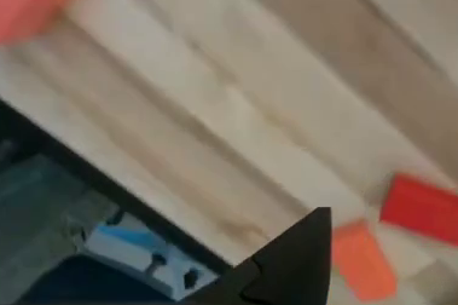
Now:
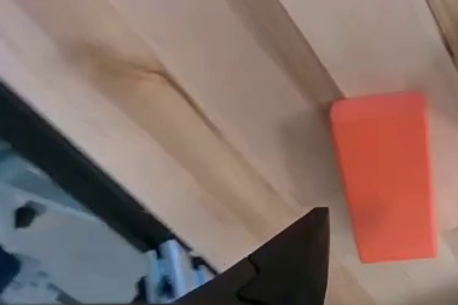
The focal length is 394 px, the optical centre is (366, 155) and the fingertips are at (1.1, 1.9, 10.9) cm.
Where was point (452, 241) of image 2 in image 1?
[409, 284]
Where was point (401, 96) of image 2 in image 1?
[355, 224]
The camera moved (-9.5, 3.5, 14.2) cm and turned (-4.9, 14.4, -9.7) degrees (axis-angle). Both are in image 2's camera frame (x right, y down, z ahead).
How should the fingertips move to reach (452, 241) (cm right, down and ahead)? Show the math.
In image 1: (409, 284)
Lens distortion: small
Without the rotation = (409, 284) rotated by (4.9, -14.4, 9.7) degrees = (291, 246)
Shift in x = 291 - 452 = -161 px
Pixels from centre = 291 - 366 = -75 px
Depth = (focal length * move right - pixels from centre * move ahead) / shift = (394 * (-9.5) - (-75) * 14.2) / (-161) = (-3743 - (-1065)) / (-161) = -2678 / (-161) = 16.6 cm
Right of the camera = (x - centre x) * depth / focal length = (452 - 366) * 16.6 / 394 = 3.6 cm
Down from the camera = (y - centre y) * depth / focal length = (241 - 155) * 16.6 / 394 = 3.6 cm
Offset = (right, down, depth) - fingertips = (3.6, 3.6, 16.6) - (1.1, 1.9, 10.9) = (2.5, 1.7, 5.7) cm
Would the fingertips close on that exact spot? no
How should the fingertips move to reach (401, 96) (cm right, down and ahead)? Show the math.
In image 1: (355, 224)
Lens distortion: small
Without the rotation = (355, 224) rotated by (4.9, -14.4, 9.7) degrees = (245, 180)
Shift in x = 245 - 401 = -156 px
Pixels from centre = 245 - 366 = -121 px
Depth = (focal length * move right - pixels from centre * move ahead) / shift = (394 * (-9.5) - (-121) * 14.2) / (-156) = (-3743 - (-1718.2)) / (-156) = -2024.8 / (-156) = 13.0 cm
Right of the camera = (x - centre x) * depth / focal length = (401 - 366) * 13.0 / 394 = 1.2 cm
Down from the camera = (y - centre y) * depth / focal length = (96 - 155) * 13.0 / 394 = -1.9 cm
Offset = (right, down, depth) - fingertips = (1.2, -1.9, 13.0) - (1.1, 1.9, 10.9) = (0.1, -3.8, 2.1) cm
Would the fingertips close on that exact spot? no
